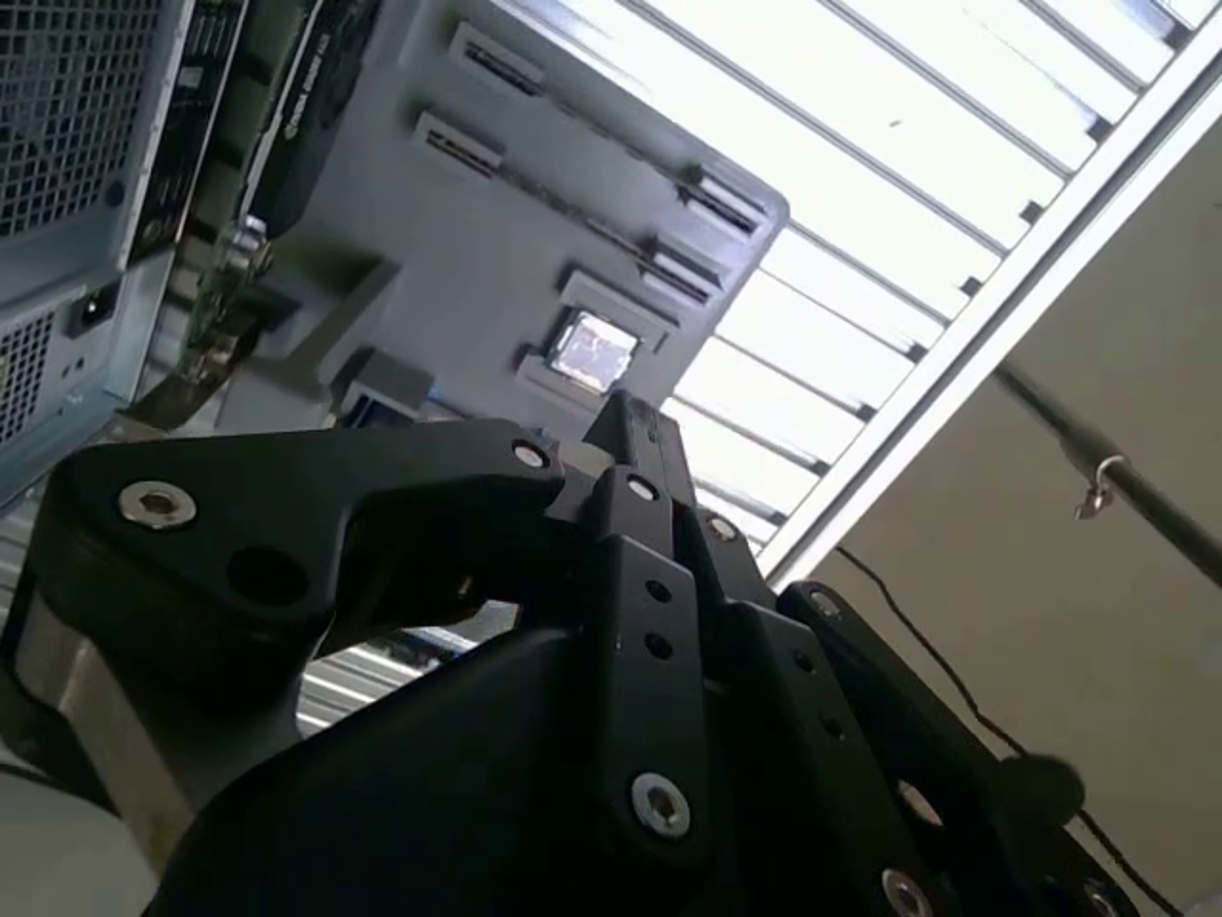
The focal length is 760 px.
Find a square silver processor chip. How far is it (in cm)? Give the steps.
Pixel: (592, 352)
Opposite edges: (559, 334), (625, 369)
Apparent span = √((625 - 559)² + (369 - 334)²) = 75 px
True span ≈ 3.5 cm
Distance from the camera = focal length × true span / apparent span = 760 × 3.5 / 75 = 35.5 cm
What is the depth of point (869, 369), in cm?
38.5
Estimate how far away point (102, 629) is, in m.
0.066
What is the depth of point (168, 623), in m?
0.064
